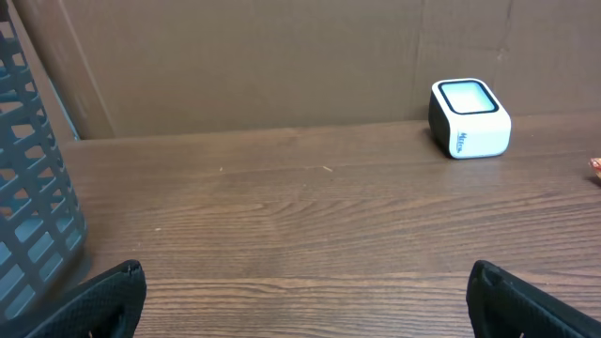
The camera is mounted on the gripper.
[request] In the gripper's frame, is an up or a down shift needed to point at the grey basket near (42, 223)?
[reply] down
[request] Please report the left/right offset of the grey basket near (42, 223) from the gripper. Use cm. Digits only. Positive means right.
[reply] -22.8
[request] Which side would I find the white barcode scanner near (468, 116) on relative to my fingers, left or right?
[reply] right
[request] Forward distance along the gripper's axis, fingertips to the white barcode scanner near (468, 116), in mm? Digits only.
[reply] 366
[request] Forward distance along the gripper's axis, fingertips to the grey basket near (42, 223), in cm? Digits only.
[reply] 14.6
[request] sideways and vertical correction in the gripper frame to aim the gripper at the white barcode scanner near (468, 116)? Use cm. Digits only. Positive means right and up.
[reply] (24.4, -5.4)
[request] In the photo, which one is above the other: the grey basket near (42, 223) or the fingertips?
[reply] the grey basket near (42, 223)
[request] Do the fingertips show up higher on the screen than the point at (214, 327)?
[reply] yes
